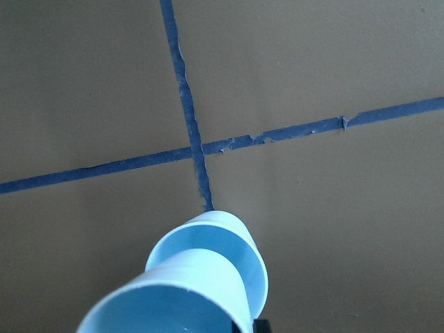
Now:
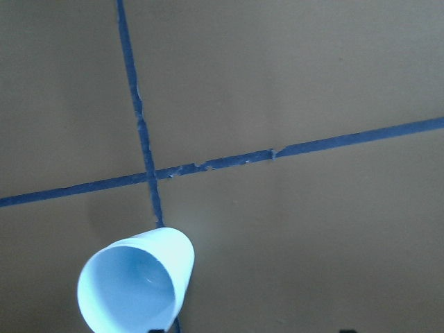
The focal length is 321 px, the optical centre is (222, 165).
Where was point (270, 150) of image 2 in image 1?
[342, 117]
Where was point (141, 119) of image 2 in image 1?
[183, 83]
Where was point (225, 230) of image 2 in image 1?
[287, 213]
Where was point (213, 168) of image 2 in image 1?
[272, 141]
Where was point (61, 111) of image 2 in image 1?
[84, 75]
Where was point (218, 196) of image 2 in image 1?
[278, 173]
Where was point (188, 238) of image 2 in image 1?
[243, 223]
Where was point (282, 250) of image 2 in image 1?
[353, 234]
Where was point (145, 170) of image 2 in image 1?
[189, 144]
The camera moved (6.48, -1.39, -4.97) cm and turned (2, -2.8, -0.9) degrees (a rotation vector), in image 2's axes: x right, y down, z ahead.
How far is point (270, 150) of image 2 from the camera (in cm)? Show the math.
Same point in image 1: (342, 117)
Lens distortion: small
Without the rotation = (342, 117) rotated by (-2, 2.8, 0.9) degrees = (360, 130)
Parallax in x = 360 - 270 = 90 px
Pixels from centre = 360 - 222 = 138 px
Depth = (focal length · move right - pixels from centre · move ahead) / parallax = (321 · 6.48 - 138 · (-4.97)) / 90 = (2080.08 - (-685.86)) / 90 = 2765.94 / 90 = 30.7 cm
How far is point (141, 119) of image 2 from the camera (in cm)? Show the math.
Same point in image 1: (183, 83)
Lens distortion: small
Without the rotation = (183, 83) rotated by (-2, 2.8, 0.9) degrees = (200, 95)
Parallax in x = 200 - 141 = 59 px
Pixels from centre = 200 - 222 = -22 px
Depth = (focal length · move right - pixels from centre · move ahead) / parallax = (321 · 6.48 - (-22) · (-4.97)) / 59 = (2080.08 - 109.34) / 59 = 1970.74 / 59 = 33.4 cm
